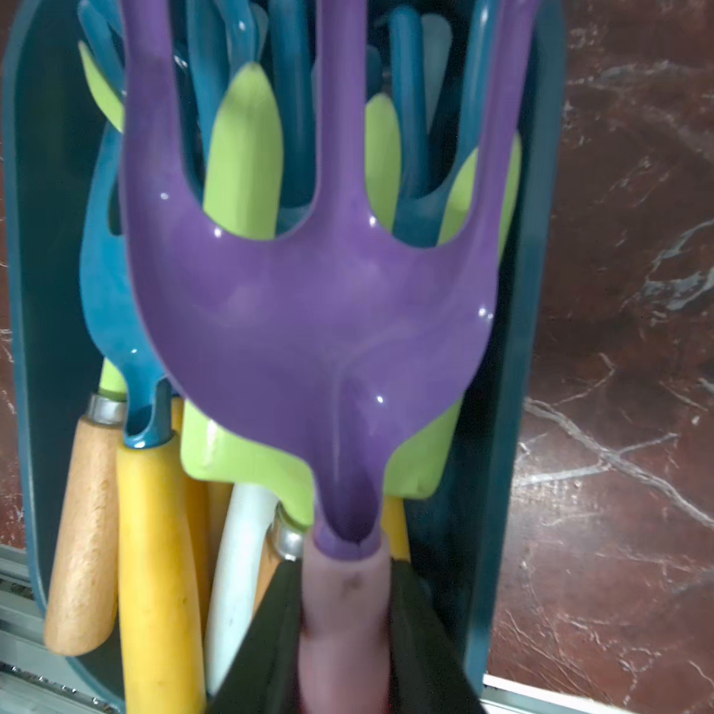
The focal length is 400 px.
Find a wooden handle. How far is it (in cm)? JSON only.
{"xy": [83, 581], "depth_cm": 14.1}
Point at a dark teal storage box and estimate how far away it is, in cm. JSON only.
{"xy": [51, 117], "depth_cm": 13.7}
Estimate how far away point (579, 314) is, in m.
0.15
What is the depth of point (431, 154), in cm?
11.1
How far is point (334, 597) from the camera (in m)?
0.07
